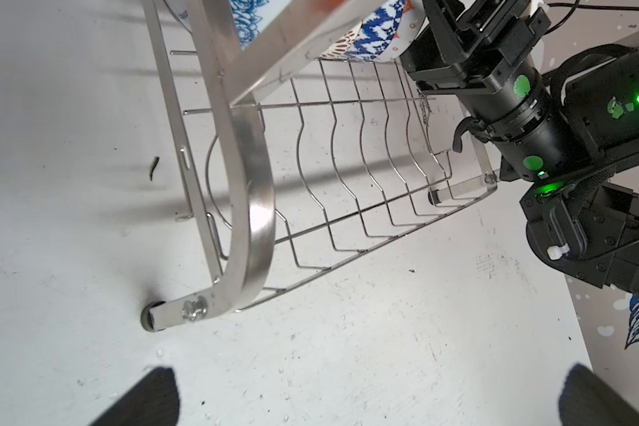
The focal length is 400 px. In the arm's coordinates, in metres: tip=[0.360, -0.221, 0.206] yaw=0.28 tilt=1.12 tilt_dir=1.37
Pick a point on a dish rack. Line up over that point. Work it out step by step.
Dish rack: at (355, 199)
Going straight down, the gripper lands at: (125, 377)
Offset right in the picture ≈ 0.161 m
Offset up in the picture ≈ 0.136 m
Picture right, in the arm's axes = (cos(yaw), sin(yaw)) = (cos(0.28), sin(0.28)) = (0.961, 0.276)
Picture up, in the arm's axes = (-sin(yaw), cos(yaw)) = (-0.276, 0.961)
Move = offset right · picture right + offset up · picture up = 0.161 · (0.961, 0.276) + 0.136 · (-0.276, 0.961) = (0.117, 0.175) m
Goal = tip + move = (0.360, -0.221) + (0.117, 0.175) = (0.477, -0.046) m
Distance to move = √(0.117² + 0.175²) = 0.211 m
Lined up before moving (within 0.02 m)? 0.211 ≥ 0.02, so no
